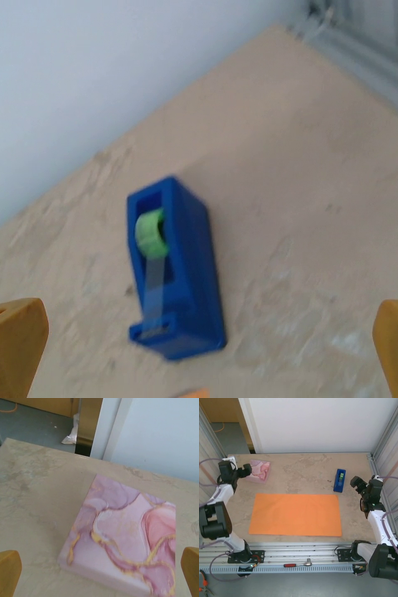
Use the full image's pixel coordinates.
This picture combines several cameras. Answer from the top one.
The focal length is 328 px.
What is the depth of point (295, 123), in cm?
36.0
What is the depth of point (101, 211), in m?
0.449
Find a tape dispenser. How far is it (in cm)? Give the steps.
Position in the image: (177, 269)
Edge pixels: (158, 181), (179, 358)
Apparent span = sqrt((179 - 158)**2 + (358 - 181)**2) = 178 px
Real span ~ 15.8 cm
Distance = focal length * real span / apparent span = 328 * 15.8 / 178 = 29.1 cm
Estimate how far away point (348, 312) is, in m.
0.244
